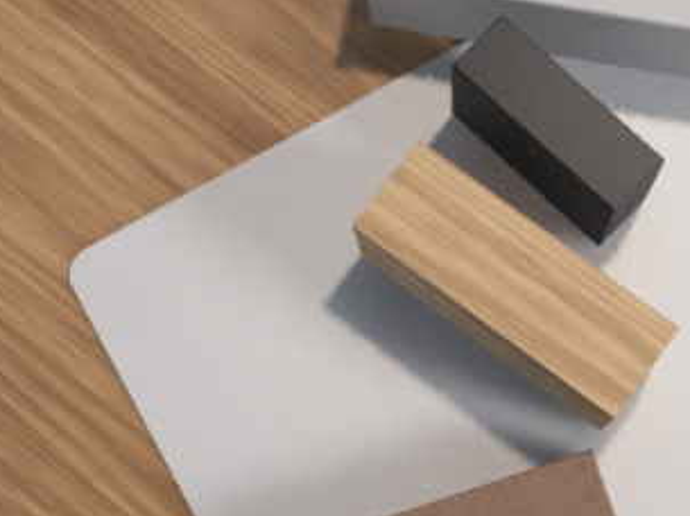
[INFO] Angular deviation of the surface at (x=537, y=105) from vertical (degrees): 90
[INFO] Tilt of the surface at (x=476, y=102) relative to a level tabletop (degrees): 89
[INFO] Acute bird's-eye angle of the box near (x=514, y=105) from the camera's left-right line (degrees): 45
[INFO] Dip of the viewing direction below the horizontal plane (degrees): 74
